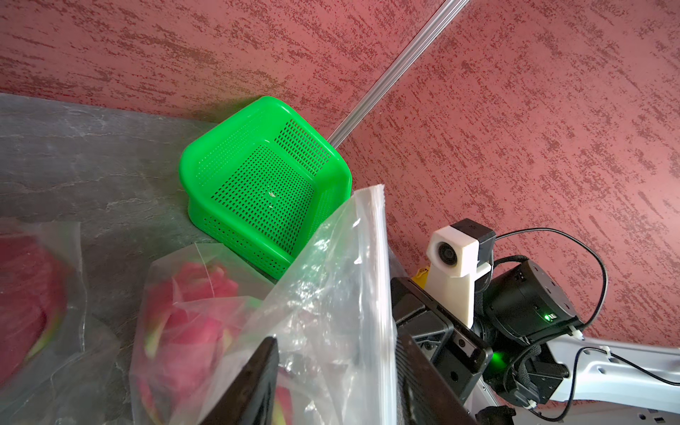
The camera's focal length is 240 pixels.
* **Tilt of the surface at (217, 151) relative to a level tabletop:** 78 deg
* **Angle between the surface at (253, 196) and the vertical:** 90 deg
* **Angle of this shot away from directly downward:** 57 deg
